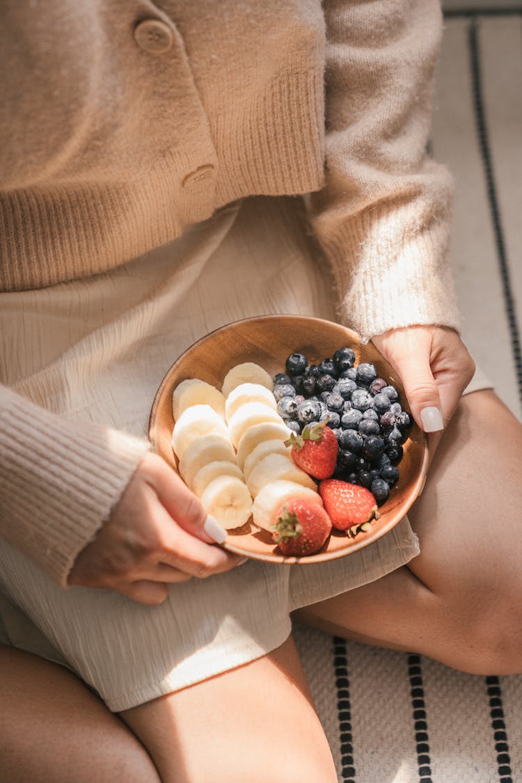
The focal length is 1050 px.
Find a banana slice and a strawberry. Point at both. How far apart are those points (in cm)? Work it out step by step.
Banana slice: at (277, 500), depth ≈ 71.0 cm
Strawberry: at (301, 527), depth ≈ 69.4 cm
Gap in the image plane ≈ 2.2 cm
Depth gap = 71.0 − 69.4 = 1.6 cm
Distance = √(gap in the image plane² + depth gap²) = √(2.2² + 1.6²) = 2.7 cm
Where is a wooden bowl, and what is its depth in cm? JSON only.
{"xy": [273, 358], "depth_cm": 81.5}
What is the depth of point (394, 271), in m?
0.798
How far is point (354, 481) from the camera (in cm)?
74.7
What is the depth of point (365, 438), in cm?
74.5
